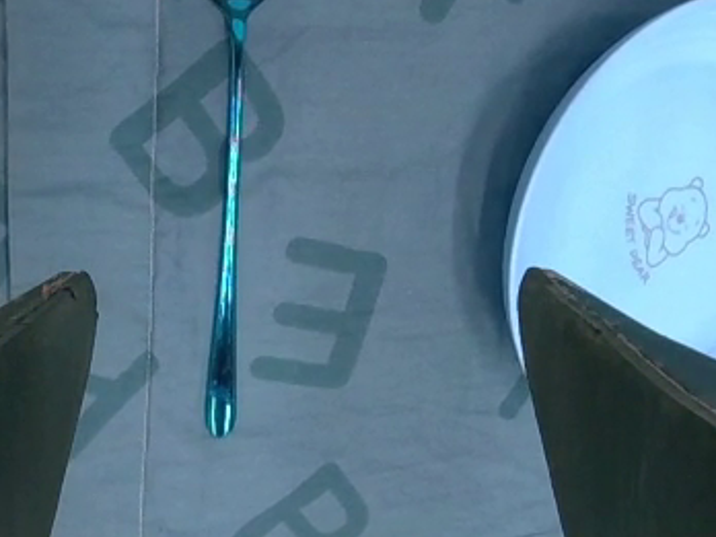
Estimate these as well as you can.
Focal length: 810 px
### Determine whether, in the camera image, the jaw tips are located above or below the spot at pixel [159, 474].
Above

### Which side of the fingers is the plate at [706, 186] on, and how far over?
Right: 17.6 centimetres

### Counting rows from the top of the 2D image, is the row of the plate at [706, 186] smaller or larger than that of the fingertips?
Smaller

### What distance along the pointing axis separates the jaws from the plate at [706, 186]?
14.7 centimetres

